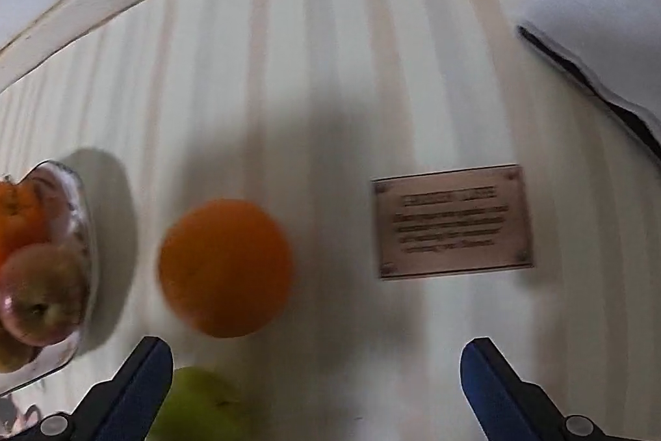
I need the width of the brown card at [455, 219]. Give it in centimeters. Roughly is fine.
5 cm
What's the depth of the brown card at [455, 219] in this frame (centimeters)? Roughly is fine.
18 cm
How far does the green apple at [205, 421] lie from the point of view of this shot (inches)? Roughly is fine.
6 in
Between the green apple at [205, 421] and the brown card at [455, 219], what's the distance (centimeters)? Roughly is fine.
15 cm
